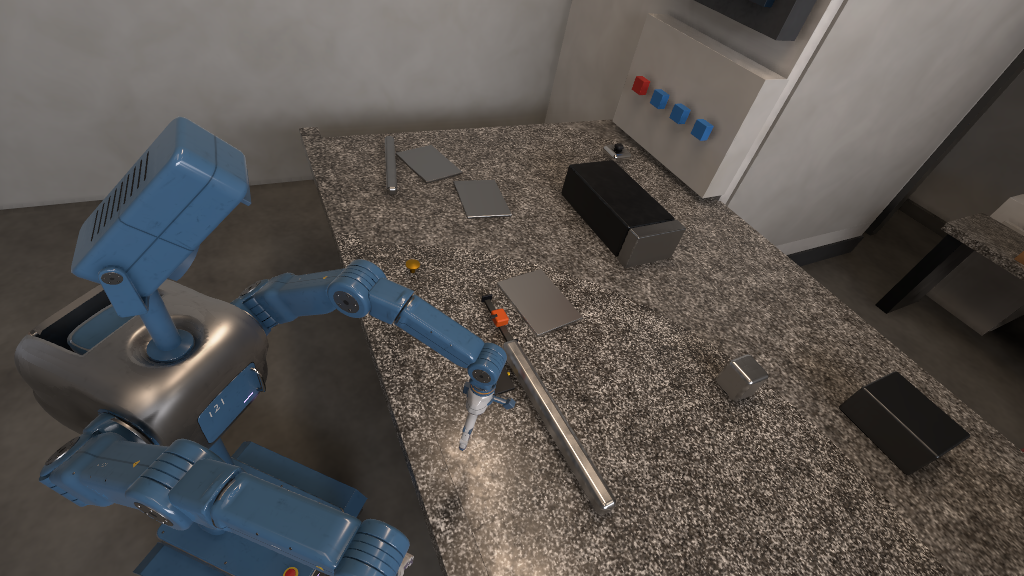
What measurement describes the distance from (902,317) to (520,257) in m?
3.396

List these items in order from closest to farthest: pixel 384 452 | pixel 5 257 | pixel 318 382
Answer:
1. pixel 384 452
2. pixel 318 382
3. pixel 5 257

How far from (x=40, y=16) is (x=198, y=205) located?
2.849m

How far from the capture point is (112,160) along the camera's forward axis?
116.46 inches

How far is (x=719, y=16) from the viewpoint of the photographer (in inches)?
96.56

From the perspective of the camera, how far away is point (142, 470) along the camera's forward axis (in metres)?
0.669

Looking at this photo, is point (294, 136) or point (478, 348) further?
point (294, 136)

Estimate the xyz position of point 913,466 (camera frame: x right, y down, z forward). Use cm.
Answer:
(132.1, 58.7, 154.7)

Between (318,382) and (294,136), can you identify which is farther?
(294,136)

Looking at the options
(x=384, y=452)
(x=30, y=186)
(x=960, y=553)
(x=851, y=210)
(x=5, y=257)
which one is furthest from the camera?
(x=851, y=210)

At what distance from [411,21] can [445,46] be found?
29.6 centimetres

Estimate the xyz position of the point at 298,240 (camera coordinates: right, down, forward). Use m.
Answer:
(-1.419, -0.316, 3.126)

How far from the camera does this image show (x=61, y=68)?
100.58 inches

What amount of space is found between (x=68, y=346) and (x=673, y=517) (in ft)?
5.029

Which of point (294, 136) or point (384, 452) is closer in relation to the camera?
point (384, 452)

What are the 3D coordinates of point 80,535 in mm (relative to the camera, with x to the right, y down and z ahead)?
(-1645, 943, 1793)

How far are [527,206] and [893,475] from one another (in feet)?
5.748

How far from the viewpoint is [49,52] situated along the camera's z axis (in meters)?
2.490

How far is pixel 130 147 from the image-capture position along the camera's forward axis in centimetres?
295.2

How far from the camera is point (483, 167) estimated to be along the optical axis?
8.271ft

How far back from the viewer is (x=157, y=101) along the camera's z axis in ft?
9.338

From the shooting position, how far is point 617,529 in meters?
1.295

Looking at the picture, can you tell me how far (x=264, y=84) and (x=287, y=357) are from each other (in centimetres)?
181.2
